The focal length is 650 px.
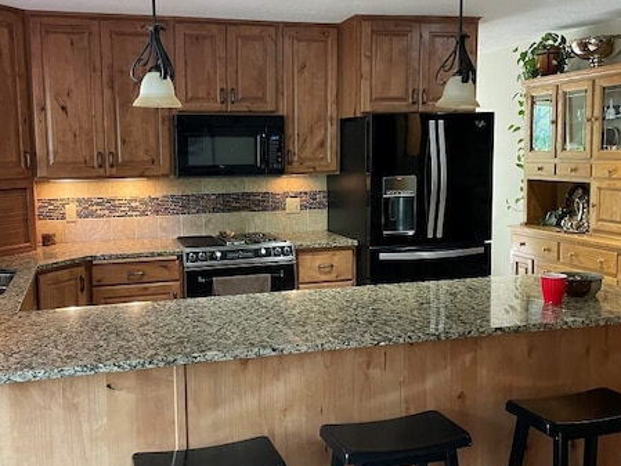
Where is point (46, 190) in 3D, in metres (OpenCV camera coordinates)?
(-1.77, -0.29, 4.23)

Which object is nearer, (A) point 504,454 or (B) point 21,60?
(A) point 504,454

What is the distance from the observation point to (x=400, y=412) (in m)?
2.31

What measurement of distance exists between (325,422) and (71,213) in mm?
2789

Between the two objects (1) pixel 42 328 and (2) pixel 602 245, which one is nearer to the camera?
(1) pixel 42 328

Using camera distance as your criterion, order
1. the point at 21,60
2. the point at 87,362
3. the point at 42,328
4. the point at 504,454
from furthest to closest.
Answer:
the point at 21,60
the point at 504,454
the point at 42,328
the point at 87,362

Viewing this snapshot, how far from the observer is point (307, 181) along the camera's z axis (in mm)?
4852

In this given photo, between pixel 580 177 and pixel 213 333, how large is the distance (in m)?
3.49

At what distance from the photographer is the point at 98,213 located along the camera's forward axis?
14.3 ft

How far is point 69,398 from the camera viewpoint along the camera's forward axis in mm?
1938

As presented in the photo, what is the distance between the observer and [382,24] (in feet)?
13.8

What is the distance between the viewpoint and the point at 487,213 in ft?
14.5

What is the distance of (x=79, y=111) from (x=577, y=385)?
3139 millimetres

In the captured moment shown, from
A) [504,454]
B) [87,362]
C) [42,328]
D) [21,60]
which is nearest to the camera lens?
[87,362]

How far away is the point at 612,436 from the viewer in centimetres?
264

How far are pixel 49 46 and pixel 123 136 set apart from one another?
70 cm

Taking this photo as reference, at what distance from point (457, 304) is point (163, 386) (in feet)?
3.70

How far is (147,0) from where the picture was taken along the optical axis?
12.0 ft

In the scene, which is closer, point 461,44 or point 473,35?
point 461,44

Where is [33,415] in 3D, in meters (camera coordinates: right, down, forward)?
(-0.83, 0.55, 1.91)

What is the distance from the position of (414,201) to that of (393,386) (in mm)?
2140

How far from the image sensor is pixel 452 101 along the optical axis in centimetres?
271

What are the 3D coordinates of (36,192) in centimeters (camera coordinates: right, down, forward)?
(-183, -27, 420)
